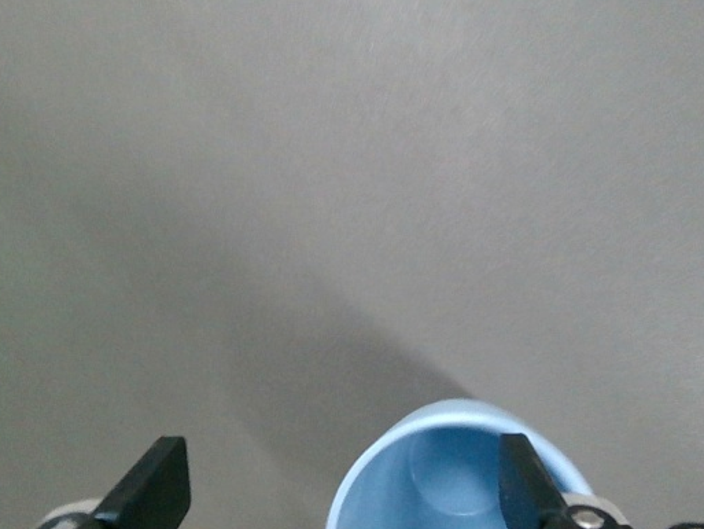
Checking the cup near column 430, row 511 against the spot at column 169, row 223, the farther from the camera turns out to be the spot at column 169, row 223.
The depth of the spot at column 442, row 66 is 10.2 in.
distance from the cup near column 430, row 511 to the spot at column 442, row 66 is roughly 8.3 in
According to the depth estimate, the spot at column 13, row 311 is 11.9 in from the camera.
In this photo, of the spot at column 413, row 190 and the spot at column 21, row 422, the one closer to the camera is the spot at column 413, row 190.
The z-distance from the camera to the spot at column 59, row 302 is 11.7 in.
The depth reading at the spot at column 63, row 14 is 12.1 in.
